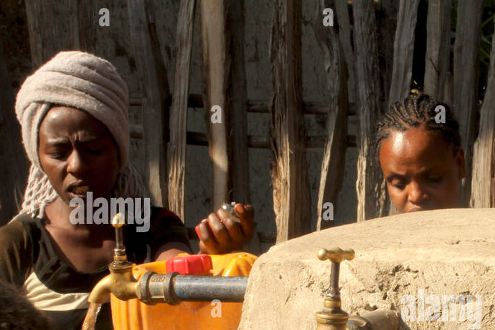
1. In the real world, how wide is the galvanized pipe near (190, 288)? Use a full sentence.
The real-world width of the galvanized pipe near (190, 288) is close to 3.4 cm.
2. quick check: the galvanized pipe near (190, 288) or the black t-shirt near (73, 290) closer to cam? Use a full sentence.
Checking the galvanized pipe near (190, 288) against the black t-shirt near (73, 290), the one with less depth is the galvanized pipe.
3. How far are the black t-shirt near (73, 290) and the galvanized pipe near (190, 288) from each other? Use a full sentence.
The actual distance between the black t-shirt near (73, 290) and the galvanized pipe near (190, 288) is close to 70.1 cm.
